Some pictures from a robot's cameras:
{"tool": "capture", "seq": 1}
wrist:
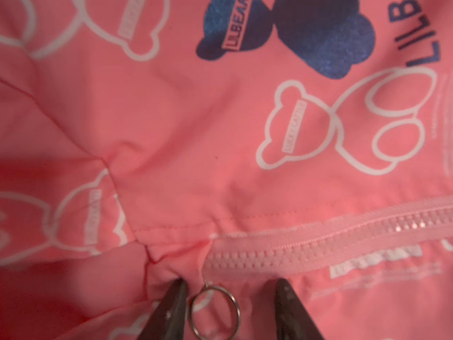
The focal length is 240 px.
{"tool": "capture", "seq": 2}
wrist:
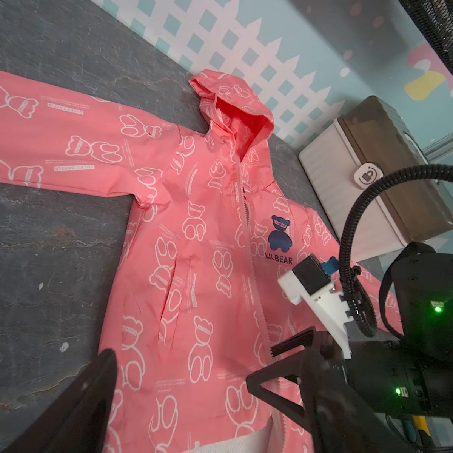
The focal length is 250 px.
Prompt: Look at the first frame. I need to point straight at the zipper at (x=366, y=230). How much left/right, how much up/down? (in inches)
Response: 2.2 right / 0.8 up

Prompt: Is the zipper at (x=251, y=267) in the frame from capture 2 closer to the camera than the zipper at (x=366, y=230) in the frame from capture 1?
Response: nope

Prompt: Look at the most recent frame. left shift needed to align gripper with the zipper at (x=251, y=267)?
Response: nope

